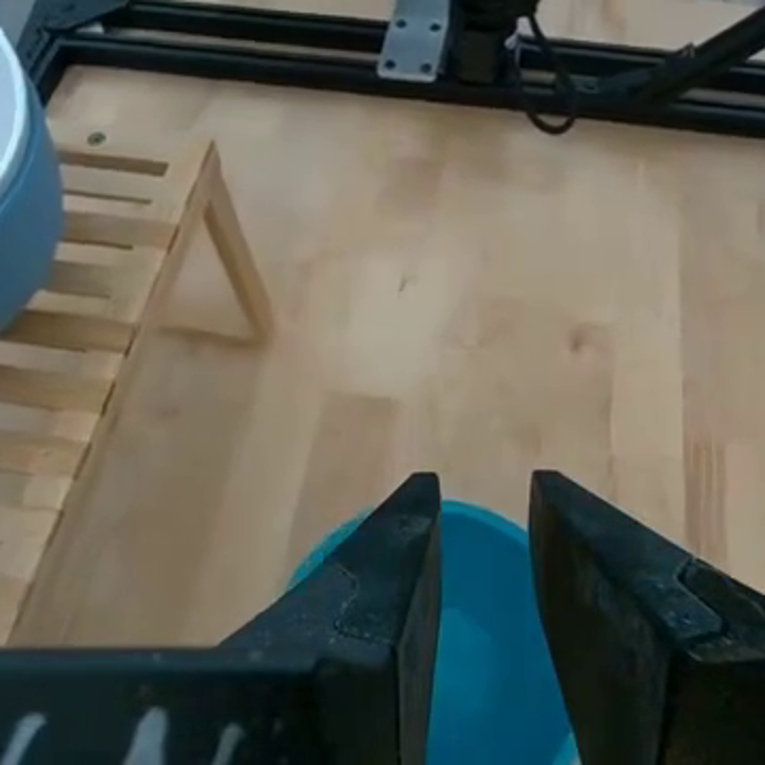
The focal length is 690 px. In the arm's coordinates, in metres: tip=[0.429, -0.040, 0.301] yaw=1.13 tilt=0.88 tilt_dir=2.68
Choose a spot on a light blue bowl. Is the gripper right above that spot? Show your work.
Light blue bowl: pixel (498, 712)
Spot straight below the gripper: (440, 710)
Offset right in the picture ≈ 0.029 m
Offset up in the picture ≈ -0.002 m
Picture right, in the arm's axes = (cos(yaw), sin(yaw)) = (cos(1.13), sin(1.13)) = (0.427, 0.904)
Picture up, in the arm's axes = (-sin(yaw), cos(yaw)) = (-0.904, 0.427)
Move = offset right × picture right + offset up × picture up = 0.029 × (0.427, 0.904) + (-0.002) × (-0.904, 0.427) = (0.014, 0.025) m
Goal = tip + move = (0.429, -0.040) + (0.014, 0.025) = (0.443, -0.015) m
Distance to move = √(0.014² + 0.025²) = 0.029 m
Lined up (within 0.02 m)? 0.029 ≥ 0.02, so no
